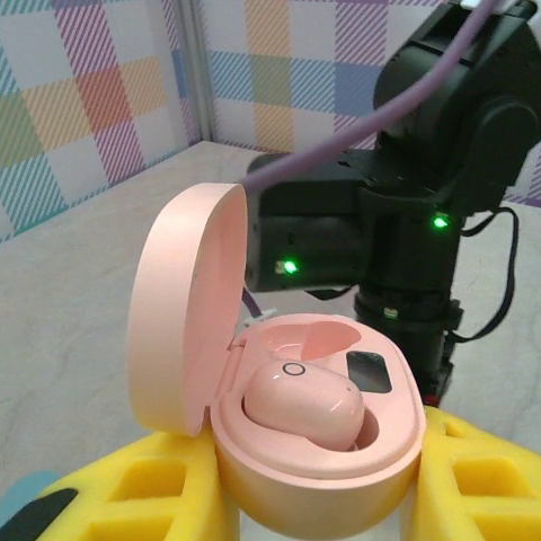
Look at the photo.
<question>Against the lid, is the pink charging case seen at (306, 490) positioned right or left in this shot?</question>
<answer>right</answer>
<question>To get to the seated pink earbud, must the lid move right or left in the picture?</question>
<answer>right</answer>
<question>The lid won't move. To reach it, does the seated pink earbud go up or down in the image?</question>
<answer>up</answer>
